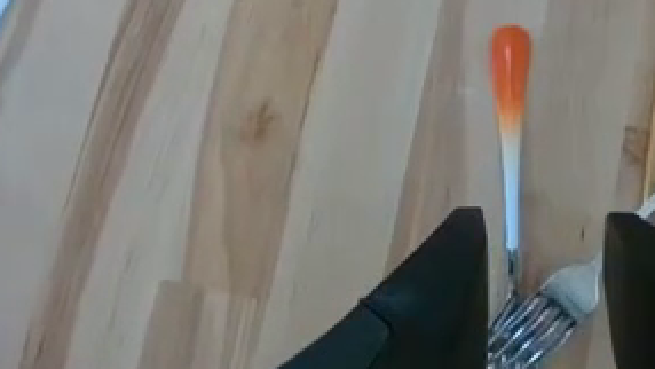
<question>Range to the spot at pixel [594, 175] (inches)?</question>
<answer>12.1 inches.</answer>
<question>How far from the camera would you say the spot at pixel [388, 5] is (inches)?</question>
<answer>12.6 inches.</answer>
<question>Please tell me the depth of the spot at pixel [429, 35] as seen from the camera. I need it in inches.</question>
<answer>12.5 inches.</answer>
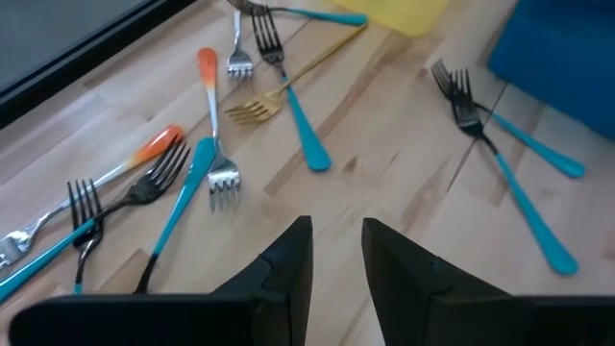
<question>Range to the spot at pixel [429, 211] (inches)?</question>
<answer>10.5 inches.</answer>
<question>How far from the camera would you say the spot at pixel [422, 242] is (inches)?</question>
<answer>10.0 inches.</answer>
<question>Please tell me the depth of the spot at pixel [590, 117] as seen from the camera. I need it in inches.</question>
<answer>12.2 inches.</answer>
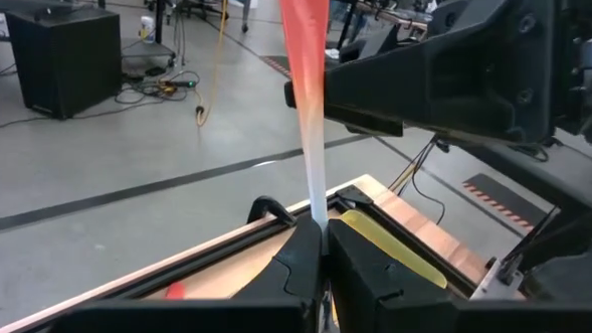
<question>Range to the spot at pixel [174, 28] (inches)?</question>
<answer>145.2 inches.</answer>
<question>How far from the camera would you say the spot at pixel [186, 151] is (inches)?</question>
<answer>84.3 inches.</answer>
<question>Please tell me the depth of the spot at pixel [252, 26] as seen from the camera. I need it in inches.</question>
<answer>209.0 inches.</answer>
